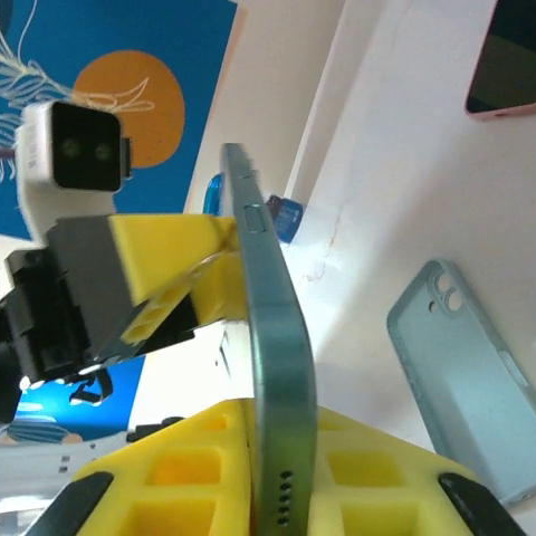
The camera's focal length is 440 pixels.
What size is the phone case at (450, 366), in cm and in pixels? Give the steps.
Physical size ≈ 15.2 cm
Opposite edges: (403, 293), (533, 493)
Size in pixels = √((533 − 403)² + (493 − 293)²) = 239 px
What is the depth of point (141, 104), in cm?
63.3
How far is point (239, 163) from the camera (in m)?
0.12
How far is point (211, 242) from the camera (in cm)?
15.9
